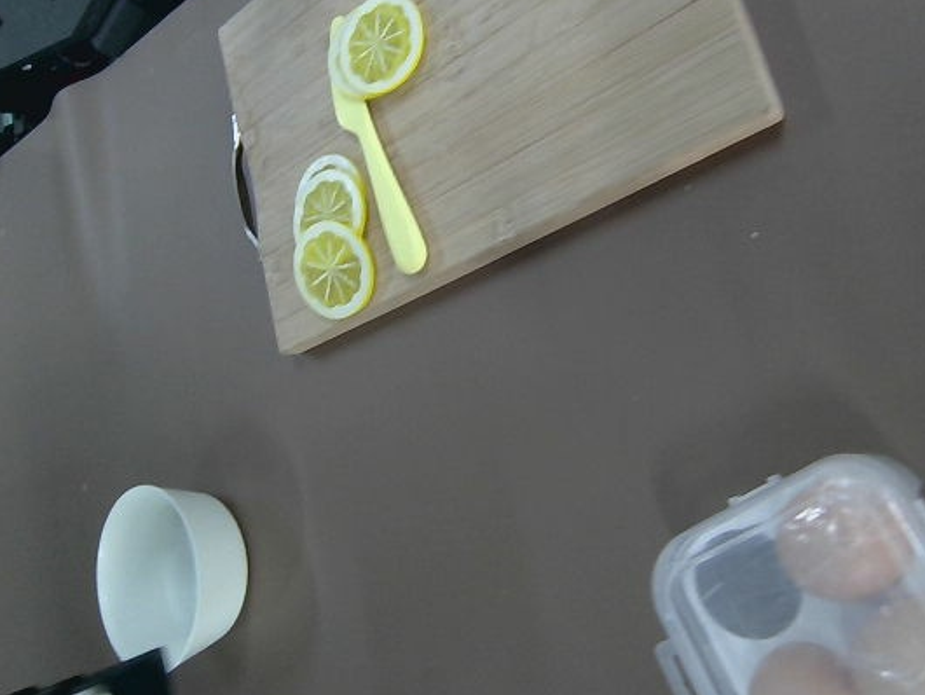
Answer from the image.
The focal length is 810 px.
If you stood beside the camera facing the same way as the lens, which side is the egg at <843, 545> on, right or left? Answer: right
Which half, bottom or top, does the lid occupy after the frame is given a three-quarter turn clockwise? Answer: top
Which way should I slide the picture under the crop box to centre the lid, left or right? Answer: left
In a horizontally flipped, selfie-style version of this photo, is the egg at <843, 545> on the left or right? Answer: left
